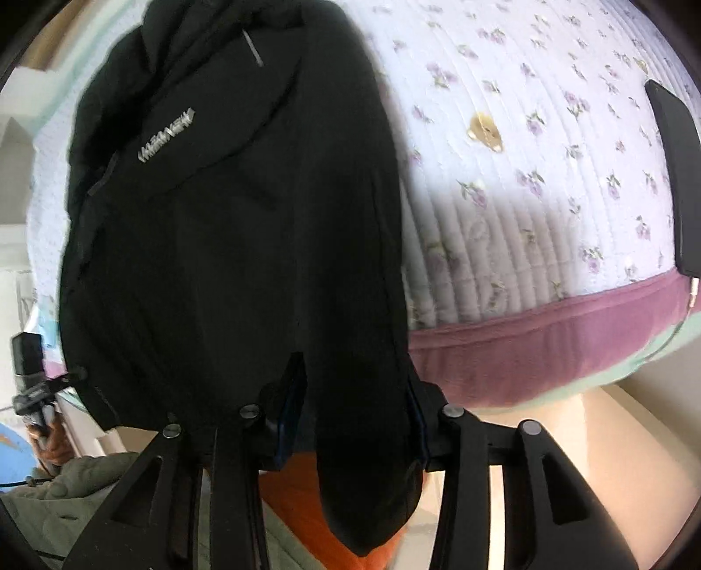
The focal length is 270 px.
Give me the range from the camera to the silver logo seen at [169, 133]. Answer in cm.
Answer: 13.8 cm
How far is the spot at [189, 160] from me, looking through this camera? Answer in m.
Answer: 0.142 m
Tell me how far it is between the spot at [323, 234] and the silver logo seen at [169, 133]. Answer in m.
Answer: 0.157 m
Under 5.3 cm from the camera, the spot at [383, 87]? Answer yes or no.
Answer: no
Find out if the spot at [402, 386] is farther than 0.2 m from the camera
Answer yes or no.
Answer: no
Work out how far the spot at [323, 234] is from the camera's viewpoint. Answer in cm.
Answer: 10.3 cm
